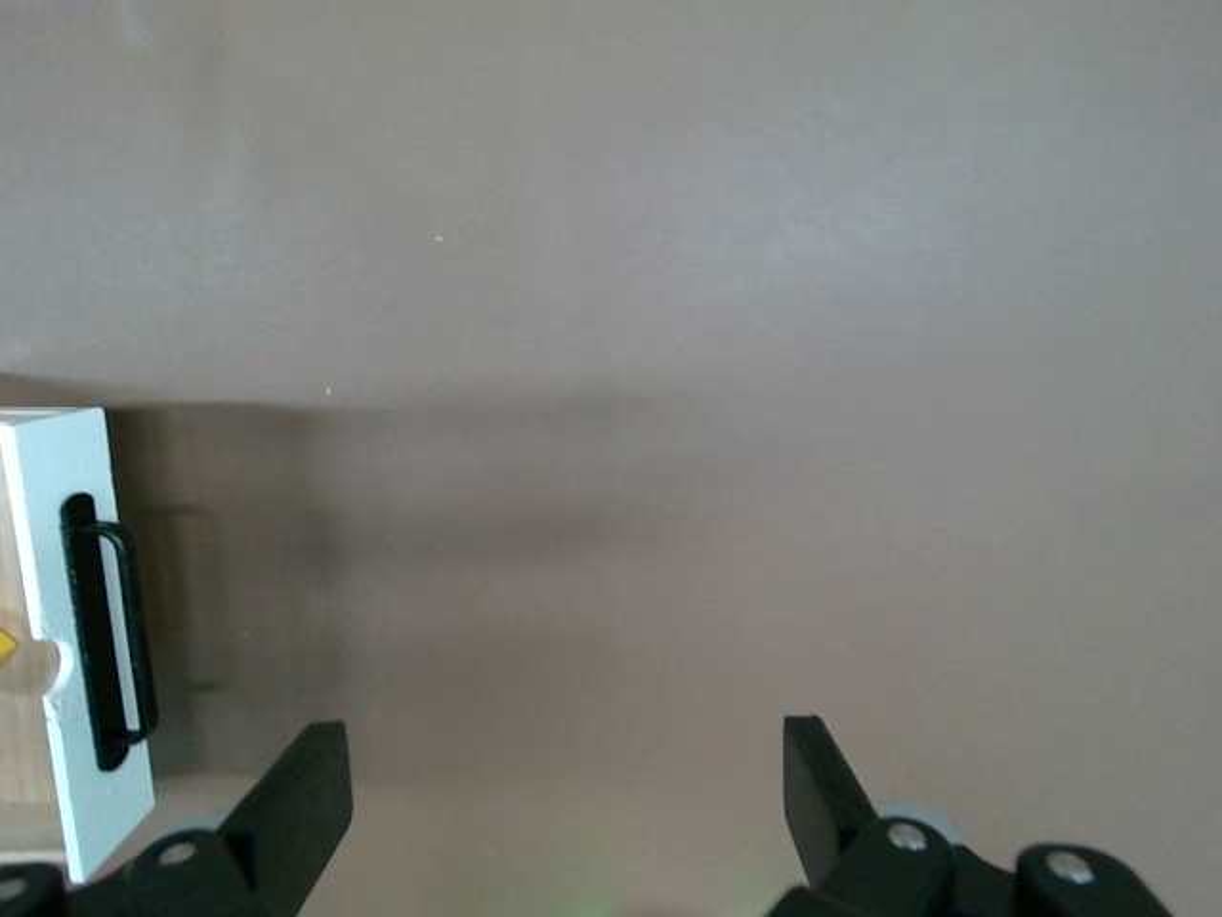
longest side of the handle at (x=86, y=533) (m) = 0.180
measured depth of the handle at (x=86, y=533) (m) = 0.487
